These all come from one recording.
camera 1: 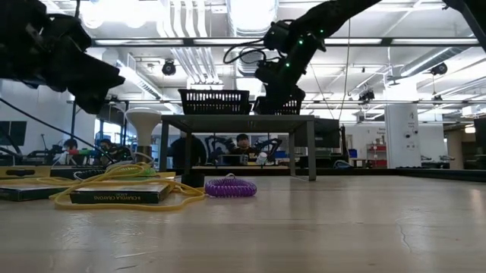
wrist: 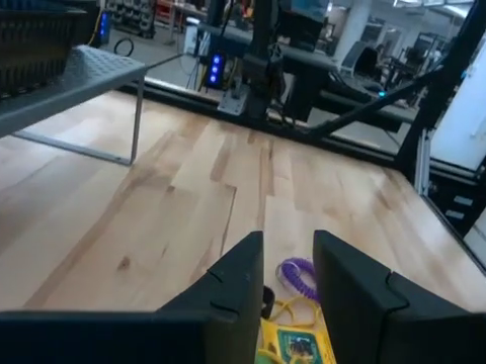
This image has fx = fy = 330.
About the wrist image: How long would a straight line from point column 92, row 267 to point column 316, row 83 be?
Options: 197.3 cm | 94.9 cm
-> 94.9 cm
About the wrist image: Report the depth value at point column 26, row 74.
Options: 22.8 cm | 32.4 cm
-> 22.8 cm
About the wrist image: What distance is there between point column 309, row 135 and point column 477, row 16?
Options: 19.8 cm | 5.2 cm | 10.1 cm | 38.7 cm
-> 38.7 cm
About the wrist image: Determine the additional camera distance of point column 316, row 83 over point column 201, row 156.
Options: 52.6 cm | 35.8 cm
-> 52.6 cm
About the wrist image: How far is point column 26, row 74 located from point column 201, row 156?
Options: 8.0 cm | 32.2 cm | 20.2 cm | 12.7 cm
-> 32.2 cm
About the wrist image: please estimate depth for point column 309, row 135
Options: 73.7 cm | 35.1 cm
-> 73.7 cm
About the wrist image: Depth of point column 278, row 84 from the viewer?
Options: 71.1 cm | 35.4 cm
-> 71.1 cm
